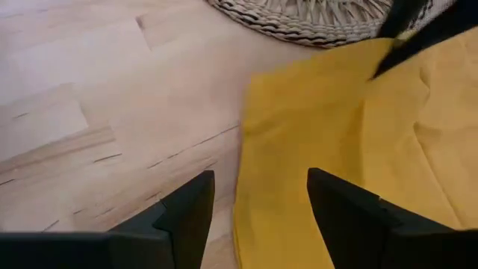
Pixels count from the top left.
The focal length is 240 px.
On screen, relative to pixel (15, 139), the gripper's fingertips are lower.
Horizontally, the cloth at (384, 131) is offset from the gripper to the right.
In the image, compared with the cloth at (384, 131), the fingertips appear lower.
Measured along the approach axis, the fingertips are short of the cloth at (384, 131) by 5.5 in.
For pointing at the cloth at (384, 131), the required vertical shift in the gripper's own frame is down.
